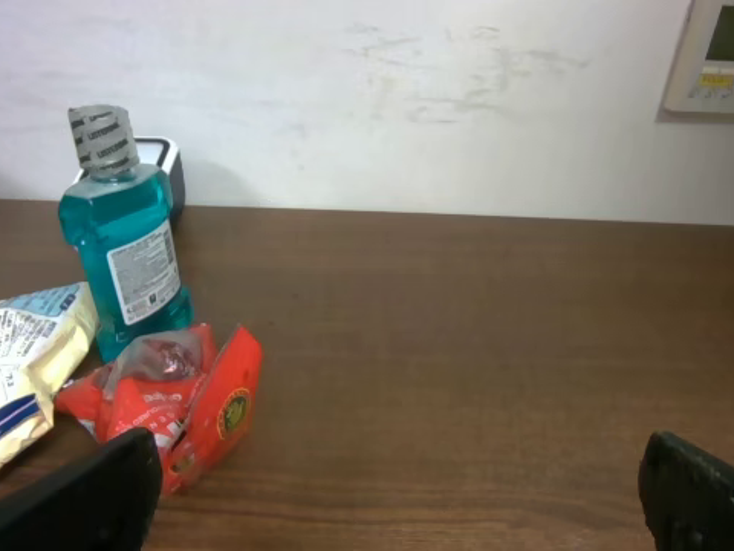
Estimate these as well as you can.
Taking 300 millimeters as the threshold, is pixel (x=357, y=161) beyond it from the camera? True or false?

True

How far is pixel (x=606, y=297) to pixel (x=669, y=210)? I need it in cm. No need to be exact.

Measured in 3D, the distance from pixel (x=606, y=297) to pixel (x=669, y=210) is 24 centimeters.

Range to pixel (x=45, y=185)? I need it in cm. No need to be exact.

The depth of pixel (x=45, y=185) is 63 centimeters.

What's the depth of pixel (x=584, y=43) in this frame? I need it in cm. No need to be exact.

Looking through the camera, pixel (x=584, y=43) is about 52 centimeters away.

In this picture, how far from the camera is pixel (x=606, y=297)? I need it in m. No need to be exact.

From the viewpoint of this photo, pixel (x=606, y=297) is 0.46 meters away.

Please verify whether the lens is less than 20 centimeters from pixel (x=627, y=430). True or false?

False

